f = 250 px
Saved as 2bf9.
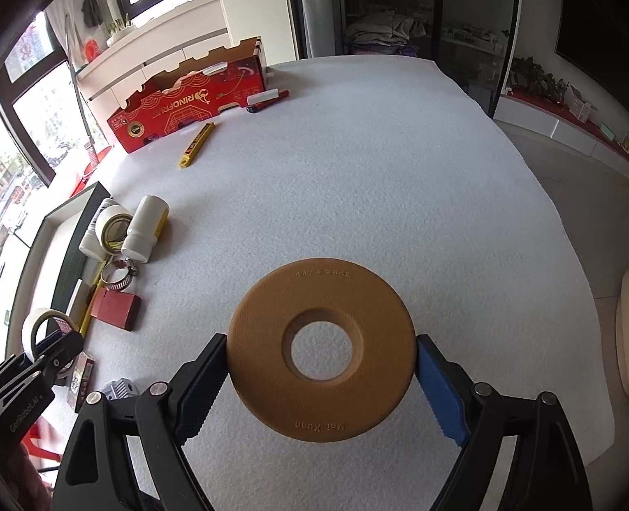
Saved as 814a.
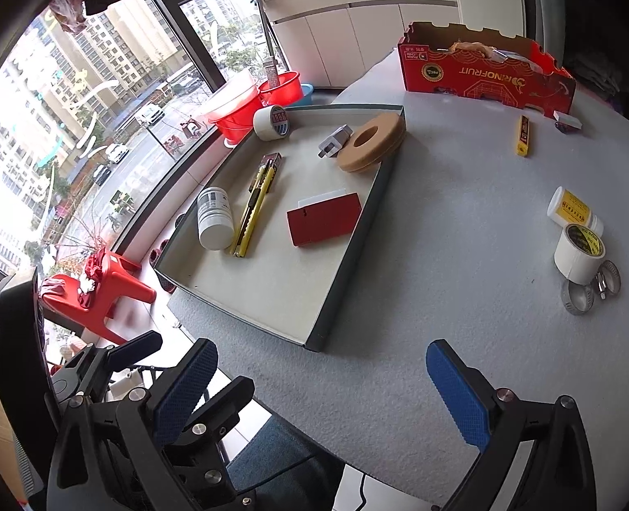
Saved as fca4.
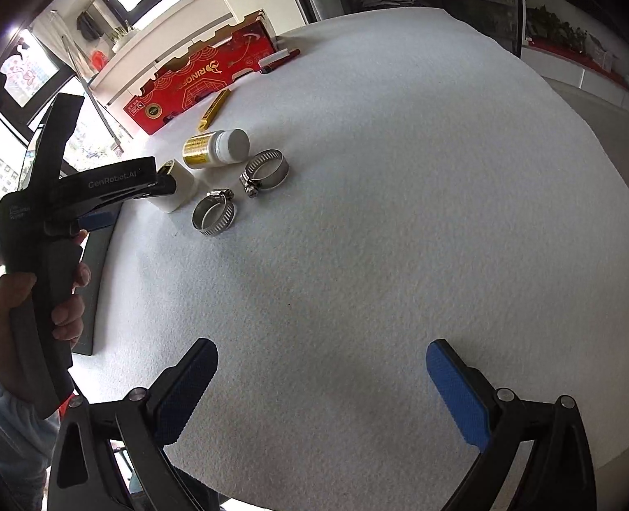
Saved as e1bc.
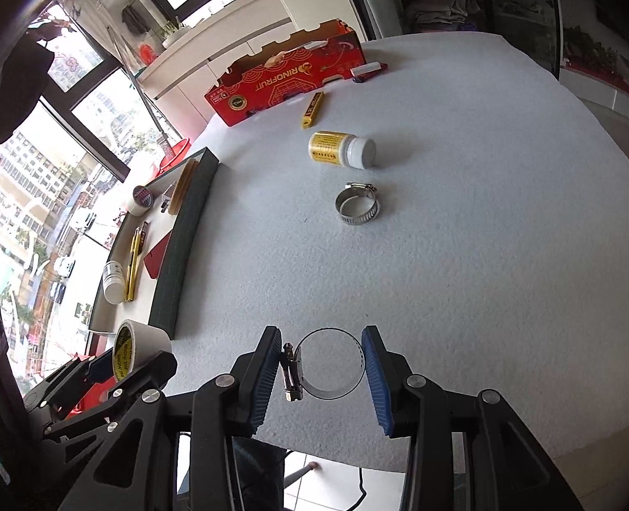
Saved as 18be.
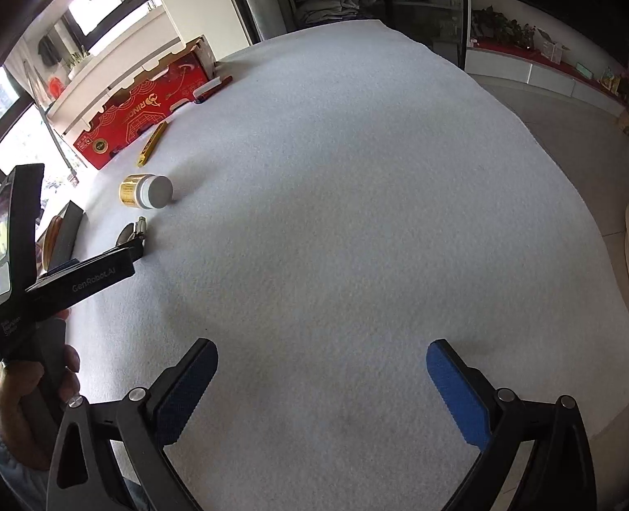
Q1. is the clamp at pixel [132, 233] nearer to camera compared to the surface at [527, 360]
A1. no

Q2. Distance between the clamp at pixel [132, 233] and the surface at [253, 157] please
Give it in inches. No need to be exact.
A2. 5 in

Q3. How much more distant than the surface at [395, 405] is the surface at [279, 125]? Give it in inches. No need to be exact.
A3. 5 in

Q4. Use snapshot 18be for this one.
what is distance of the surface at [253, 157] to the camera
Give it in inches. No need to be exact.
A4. 8 in

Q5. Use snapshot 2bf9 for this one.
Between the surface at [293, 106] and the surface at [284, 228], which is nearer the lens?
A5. the surface at [284, 228]

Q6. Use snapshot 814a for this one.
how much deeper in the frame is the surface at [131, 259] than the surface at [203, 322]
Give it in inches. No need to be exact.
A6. 39 in

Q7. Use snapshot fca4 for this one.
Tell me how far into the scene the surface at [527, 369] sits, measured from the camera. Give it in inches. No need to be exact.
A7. 3 in

